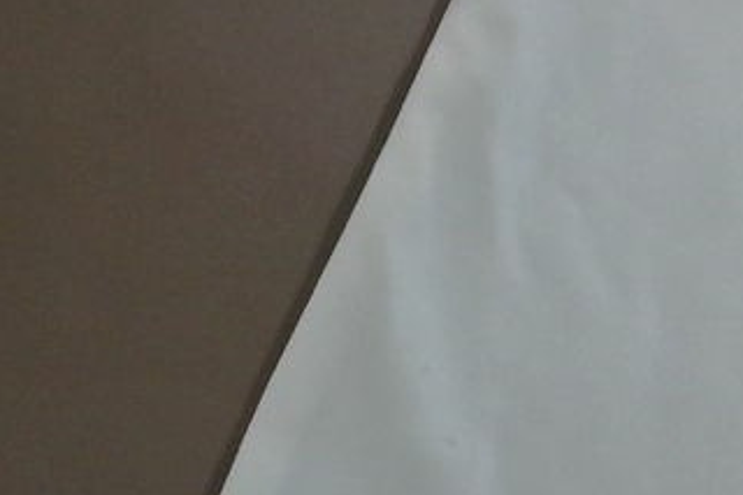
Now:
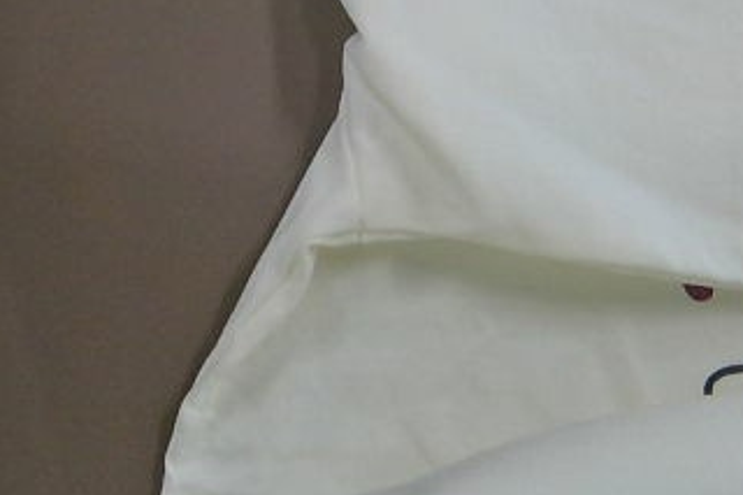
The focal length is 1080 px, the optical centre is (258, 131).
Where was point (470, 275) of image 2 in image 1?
out of view
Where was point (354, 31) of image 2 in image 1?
out of view
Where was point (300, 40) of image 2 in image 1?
out of view
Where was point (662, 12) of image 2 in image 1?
out of view
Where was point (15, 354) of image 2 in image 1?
out of view
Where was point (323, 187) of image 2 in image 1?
out of view
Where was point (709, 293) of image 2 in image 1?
out of view
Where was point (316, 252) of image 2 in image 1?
out of view
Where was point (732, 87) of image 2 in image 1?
out of view
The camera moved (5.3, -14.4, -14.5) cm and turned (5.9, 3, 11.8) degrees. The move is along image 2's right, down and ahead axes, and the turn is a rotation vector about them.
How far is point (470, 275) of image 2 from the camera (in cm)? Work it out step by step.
Same point in image 1: out of view, so can't triangulate
Estimated depth ≈ 33.4 cm
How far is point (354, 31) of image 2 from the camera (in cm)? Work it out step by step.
Same point in image 1: out of view, so can't triangulate
Estimated depth ≈ 33.7 cm
